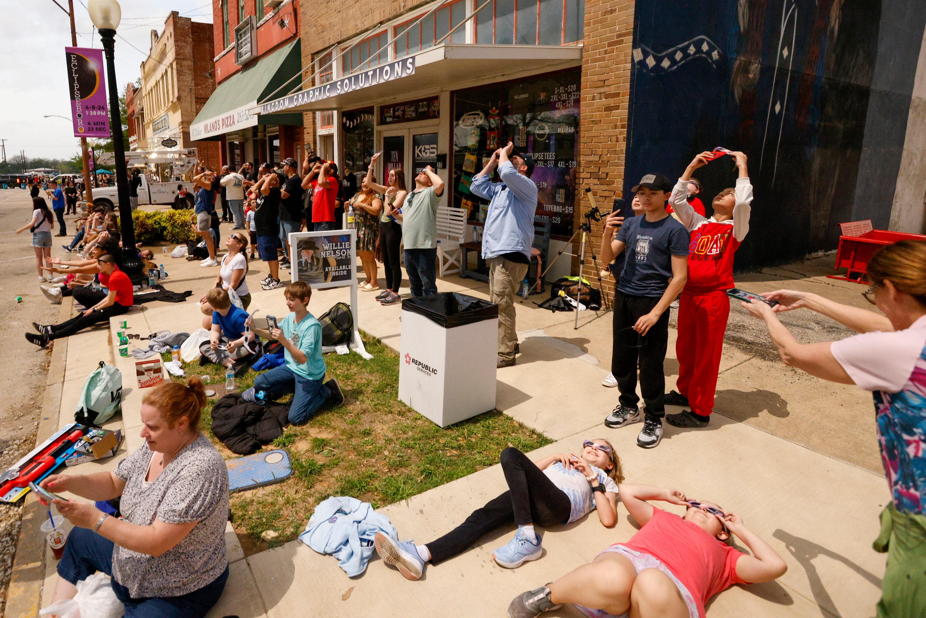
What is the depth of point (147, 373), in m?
5.559
